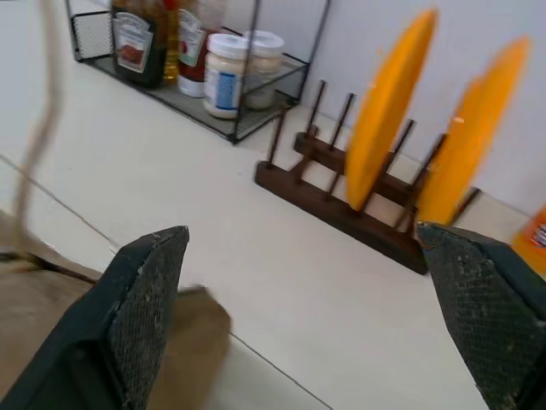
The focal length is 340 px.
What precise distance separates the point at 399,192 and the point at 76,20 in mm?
491

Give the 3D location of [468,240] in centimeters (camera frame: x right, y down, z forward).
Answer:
(4.7, 0.8, 7.9)

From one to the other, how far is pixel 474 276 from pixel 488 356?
0.055ft

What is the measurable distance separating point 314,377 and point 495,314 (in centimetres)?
19.5

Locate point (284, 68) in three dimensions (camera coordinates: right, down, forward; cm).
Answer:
(2.4, -20.1, 49.4)

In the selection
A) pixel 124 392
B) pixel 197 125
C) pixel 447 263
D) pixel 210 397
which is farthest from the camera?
pixel 197 125

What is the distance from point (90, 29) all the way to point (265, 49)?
28.0 cm

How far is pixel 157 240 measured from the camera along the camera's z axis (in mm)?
84

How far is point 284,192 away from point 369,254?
10.9cm

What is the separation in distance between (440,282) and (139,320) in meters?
0.077

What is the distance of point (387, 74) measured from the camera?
25.3 cm

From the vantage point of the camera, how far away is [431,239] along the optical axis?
9.7 cm

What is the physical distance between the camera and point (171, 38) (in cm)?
45.2

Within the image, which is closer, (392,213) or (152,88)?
(392,213)

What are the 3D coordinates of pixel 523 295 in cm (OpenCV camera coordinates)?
(4.8, 1.7, 6.2)

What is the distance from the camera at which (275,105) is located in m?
0.512

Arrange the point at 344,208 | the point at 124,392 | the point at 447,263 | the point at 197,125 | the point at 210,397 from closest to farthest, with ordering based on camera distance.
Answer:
the point at 124,392, the point at 447,263, the point at 210,397, the point at 344,208, the point at 197,125

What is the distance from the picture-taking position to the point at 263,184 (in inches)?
14.74

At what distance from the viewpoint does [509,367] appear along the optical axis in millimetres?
65

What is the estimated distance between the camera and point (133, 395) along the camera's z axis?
65 mm

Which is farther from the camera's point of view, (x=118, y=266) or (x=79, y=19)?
(x=79, y=19)

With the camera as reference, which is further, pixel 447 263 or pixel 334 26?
pixel 334 26

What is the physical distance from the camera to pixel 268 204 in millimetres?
361
